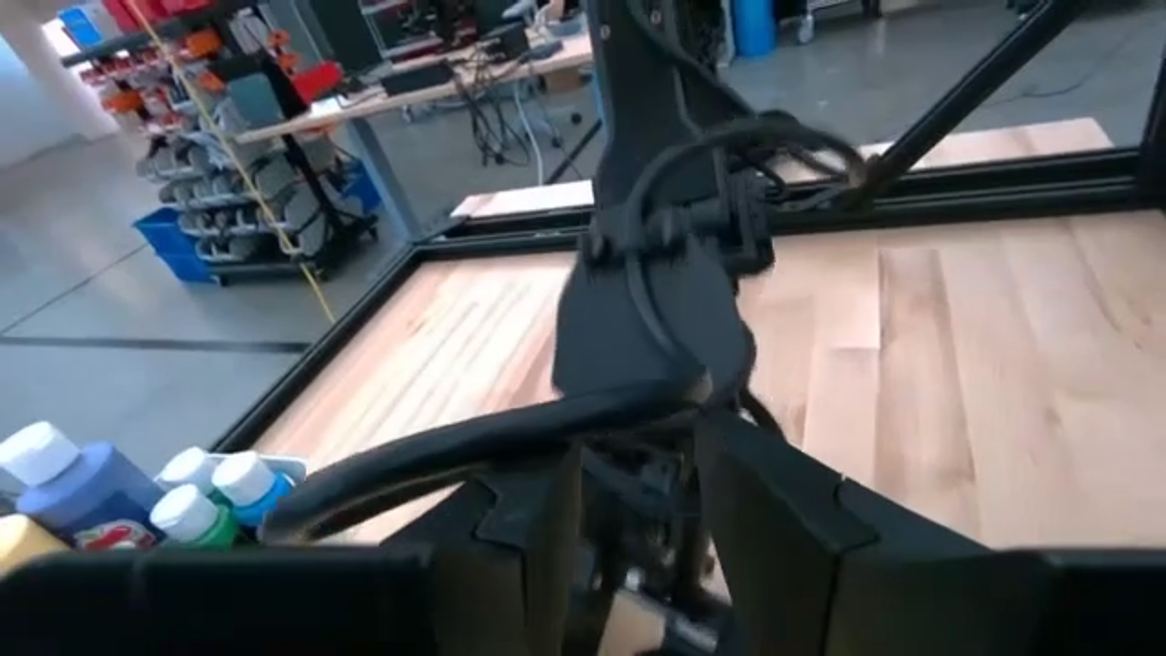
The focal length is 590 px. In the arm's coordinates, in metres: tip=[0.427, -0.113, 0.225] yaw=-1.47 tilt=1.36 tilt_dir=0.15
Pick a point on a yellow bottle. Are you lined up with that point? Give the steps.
Yellow bottle: at (30, 536)
Going straight down, the gripper lands: below the image
Error right in the image ≈ -0.329 m
Error up in the image ≈ 0.113 m
Image right, in the arm's axes = (cos(yaw), sin(yaw)) = (cos(-1.47), sin(-1.47)) = (0.101, -0.995)
Image up, in the arm's axes = (-sin(yaw), cos(yaw)) = (0.995, 0.101)
Move = error right · image right + error up · image up = -0.329 · (0.101, -0.995) + 0.113 · (0.995, 0.101) = (0.079, 0.339) m
New position = tip + move = (0.427, -0.113) + (0.079, 0.339) = (0.506, 0.226) m
Length of the move = √(0.079² + 0.339²) = 0.348 m
Lined up (within 0.02 m)? 0.348 ≥ 0.02, so no
